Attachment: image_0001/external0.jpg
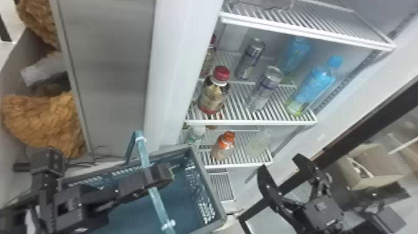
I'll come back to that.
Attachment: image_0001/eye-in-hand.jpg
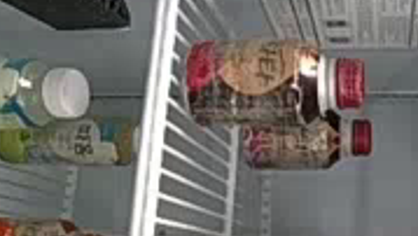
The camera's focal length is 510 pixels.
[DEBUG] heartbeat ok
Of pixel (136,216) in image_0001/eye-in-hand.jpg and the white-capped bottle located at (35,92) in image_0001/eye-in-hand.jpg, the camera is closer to pixel (136,216) in image_0001/eye-in-hand.jpg.
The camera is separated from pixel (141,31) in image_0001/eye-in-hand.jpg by 53.8 cm.
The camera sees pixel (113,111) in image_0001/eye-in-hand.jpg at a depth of 73.6 cm.
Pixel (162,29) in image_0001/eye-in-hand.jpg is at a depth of 36.8 cm.
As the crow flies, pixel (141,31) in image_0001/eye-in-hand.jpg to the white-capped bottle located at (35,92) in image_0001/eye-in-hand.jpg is 14.0 cm.
